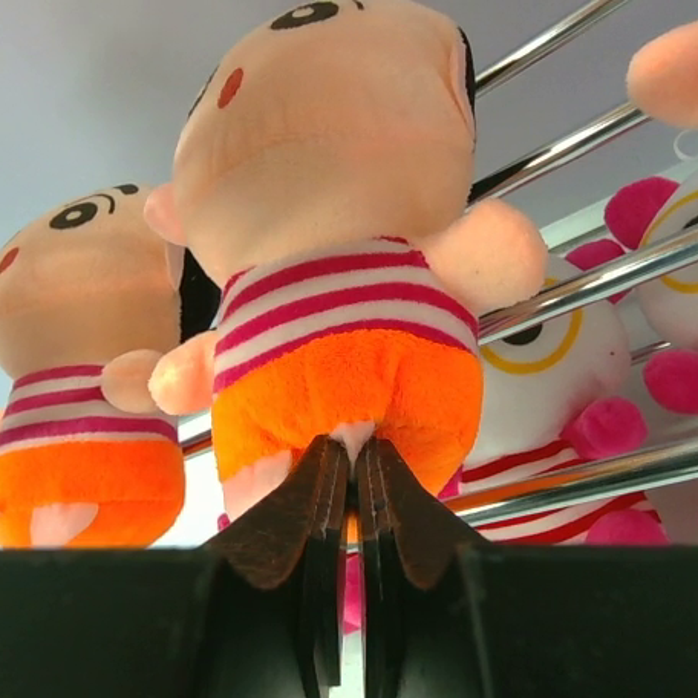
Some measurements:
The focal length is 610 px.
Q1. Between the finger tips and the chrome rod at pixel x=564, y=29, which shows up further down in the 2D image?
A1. the finger tips

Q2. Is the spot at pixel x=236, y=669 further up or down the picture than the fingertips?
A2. down

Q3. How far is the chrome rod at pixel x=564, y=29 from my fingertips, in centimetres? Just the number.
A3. 18.1

